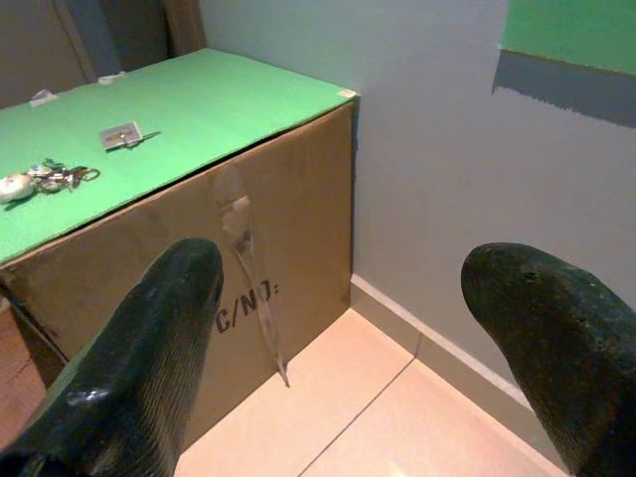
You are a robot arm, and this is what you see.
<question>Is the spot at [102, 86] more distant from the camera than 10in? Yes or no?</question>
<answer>yes</answer>
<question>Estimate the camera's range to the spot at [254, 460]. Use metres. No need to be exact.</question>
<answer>Roughly 0.71m from the viewpoint.</answer>
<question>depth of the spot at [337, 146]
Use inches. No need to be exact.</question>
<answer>It's 25in away.</answer>
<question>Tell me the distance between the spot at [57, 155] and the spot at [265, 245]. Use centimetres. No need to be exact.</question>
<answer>The distance is about 30cm.</answer>
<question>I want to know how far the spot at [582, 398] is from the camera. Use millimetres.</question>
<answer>Looks like 65mm.</answer>
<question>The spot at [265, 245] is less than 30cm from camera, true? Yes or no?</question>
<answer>no</answer>
